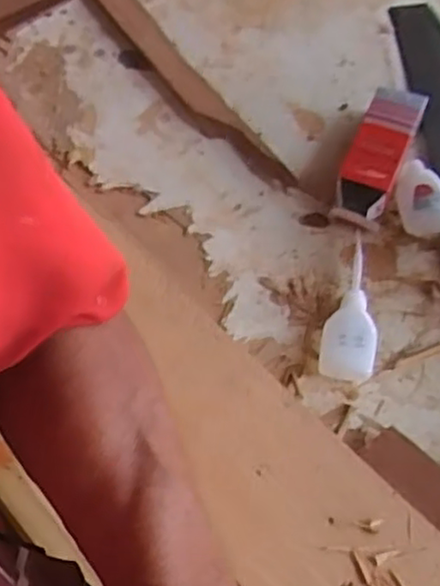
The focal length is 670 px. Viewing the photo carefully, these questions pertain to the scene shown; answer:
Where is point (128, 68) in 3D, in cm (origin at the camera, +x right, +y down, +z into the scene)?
(-8.2, -18.6, 63.7)

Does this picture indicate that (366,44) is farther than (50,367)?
Yes

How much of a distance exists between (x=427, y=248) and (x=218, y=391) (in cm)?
21.9

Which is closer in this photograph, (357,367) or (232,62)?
(357,367)

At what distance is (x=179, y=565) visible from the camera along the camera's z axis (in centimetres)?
25.0

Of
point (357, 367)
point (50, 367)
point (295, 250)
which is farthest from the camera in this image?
point (295, 250)

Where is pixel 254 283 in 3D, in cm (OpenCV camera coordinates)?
(2.3, -0.4, 50.5)

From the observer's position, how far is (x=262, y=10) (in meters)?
0.686

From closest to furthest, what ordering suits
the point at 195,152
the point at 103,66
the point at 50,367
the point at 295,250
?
1. the point at 50,367
2. the point at 295,250
3. the point at 195,152
4. the point at 103,66

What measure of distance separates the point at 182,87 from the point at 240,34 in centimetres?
8.0

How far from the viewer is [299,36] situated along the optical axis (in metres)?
0.665

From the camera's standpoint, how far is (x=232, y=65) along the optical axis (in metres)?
0.644

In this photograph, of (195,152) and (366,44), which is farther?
(366,44)

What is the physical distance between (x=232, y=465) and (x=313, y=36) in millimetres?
430

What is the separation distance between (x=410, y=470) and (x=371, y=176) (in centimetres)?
22.6

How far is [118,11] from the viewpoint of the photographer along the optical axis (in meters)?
0.681

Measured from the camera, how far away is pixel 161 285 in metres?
0.449

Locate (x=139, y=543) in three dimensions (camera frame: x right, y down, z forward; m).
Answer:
(-0.032, 0.100, 0.254)

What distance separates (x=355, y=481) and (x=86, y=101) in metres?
0.409

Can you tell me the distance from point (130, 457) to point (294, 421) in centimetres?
13.6

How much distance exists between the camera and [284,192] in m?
0.553

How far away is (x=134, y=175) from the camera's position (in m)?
0.561

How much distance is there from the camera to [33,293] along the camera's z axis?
264 mm
